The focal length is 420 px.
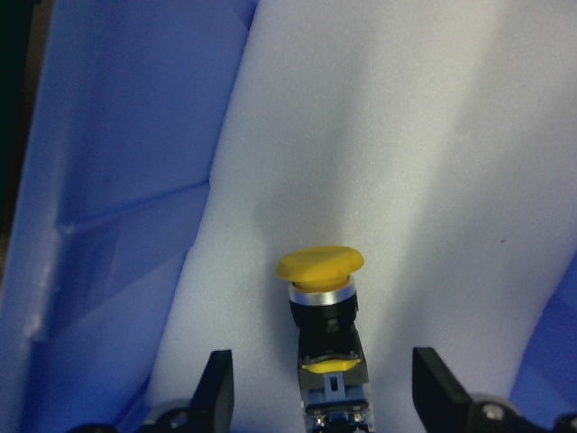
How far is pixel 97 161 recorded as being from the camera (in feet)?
0.336

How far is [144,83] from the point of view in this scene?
0.113m

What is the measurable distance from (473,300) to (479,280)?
0.011 m

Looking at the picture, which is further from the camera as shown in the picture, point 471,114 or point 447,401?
point 471,114

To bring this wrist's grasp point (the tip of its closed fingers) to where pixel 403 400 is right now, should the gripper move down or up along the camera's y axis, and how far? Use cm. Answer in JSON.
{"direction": "down", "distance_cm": 3.6}

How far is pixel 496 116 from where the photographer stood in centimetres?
18.7

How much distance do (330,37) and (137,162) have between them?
0.361ft

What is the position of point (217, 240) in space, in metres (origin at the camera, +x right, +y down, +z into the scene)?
(-0.036, 0.012, 0.207)

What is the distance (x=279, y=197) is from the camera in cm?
20.1

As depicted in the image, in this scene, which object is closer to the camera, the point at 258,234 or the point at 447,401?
the point at 447,401

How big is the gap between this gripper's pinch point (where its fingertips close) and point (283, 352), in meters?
0.058

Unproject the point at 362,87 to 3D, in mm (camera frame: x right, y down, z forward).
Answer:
(33, -59, 190)

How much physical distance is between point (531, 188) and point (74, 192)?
0.607 ft

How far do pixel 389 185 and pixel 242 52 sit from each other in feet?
0.297

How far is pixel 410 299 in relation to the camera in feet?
0.671

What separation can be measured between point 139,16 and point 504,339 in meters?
0.205

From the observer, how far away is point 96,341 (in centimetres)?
13.6

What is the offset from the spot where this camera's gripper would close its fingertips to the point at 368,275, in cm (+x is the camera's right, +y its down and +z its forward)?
(2.6, -2.9, 4.4)

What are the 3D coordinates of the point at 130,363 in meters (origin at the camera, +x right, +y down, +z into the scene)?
(-0.069, 0.063, 0.180)

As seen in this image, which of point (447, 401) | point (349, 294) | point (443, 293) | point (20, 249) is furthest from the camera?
point (443, 293)

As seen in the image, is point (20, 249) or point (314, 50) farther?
point (314, 50)

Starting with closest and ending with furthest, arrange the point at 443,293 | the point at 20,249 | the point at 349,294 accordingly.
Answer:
the point at 20,249 < the point at 349,294 < the point at 443,293

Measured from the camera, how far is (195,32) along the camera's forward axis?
135 millimetres

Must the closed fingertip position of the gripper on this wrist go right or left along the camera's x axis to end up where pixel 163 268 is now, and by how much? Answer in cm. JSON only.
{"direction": "left", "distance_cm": 6.6}

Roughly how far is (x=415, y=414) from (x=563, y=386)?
0.071m

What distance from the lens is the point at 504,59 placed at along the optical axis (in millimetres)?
183

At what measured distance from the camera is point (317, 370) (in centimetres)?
17.4
